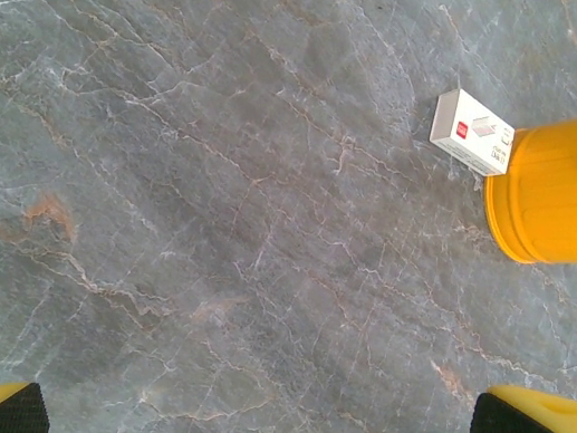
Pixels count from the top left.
Do you know how wide the small white box near (465, 131) is?
Close to 3.3 cm.

If I'm looking through this camera, how far away is the small white box near (465, 131)?
It's roughly 24.9 cm from the lens.

What's the distance from my viewpoint to the yellow cup near (550, 209)?
Somewhere near 24.7 cm.

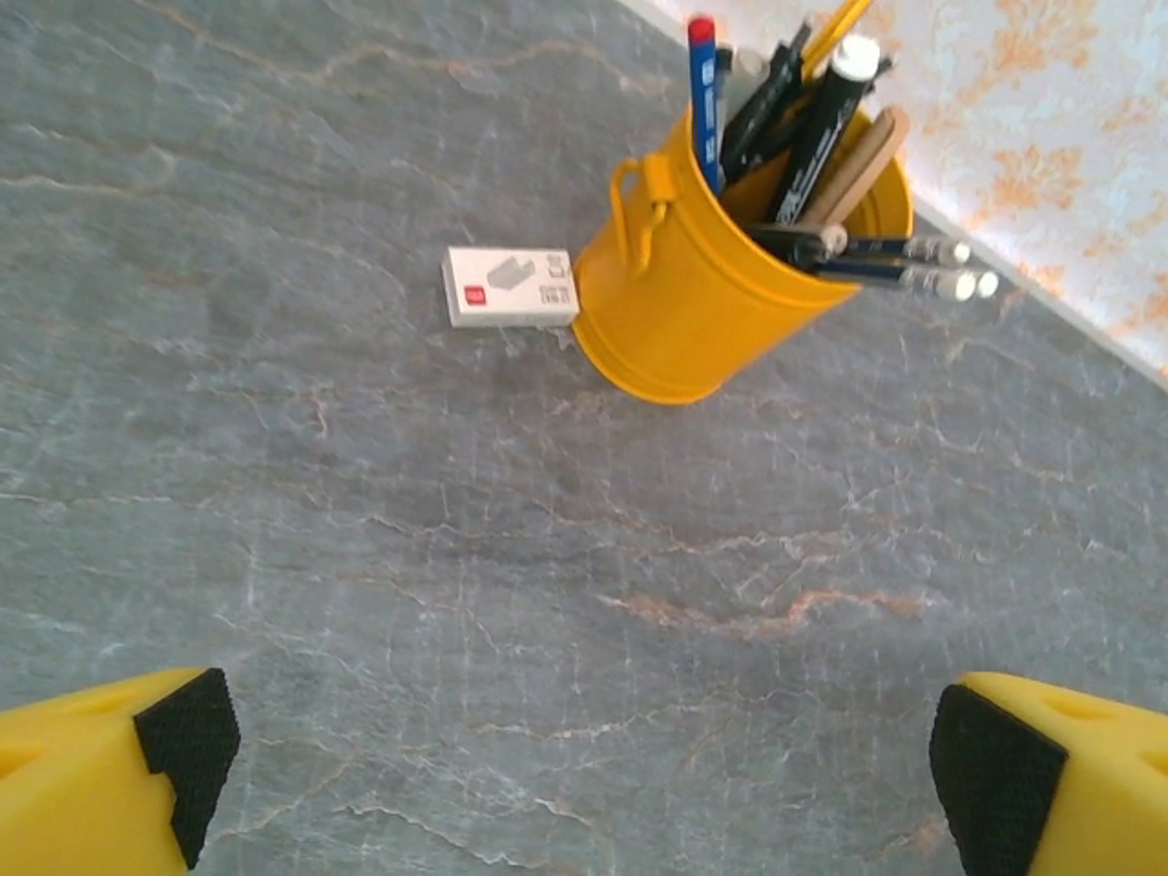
If I'm looking through this camera, how far away is the small white box near (497, 287)?
It's roughly 30.3 cm from the lens.

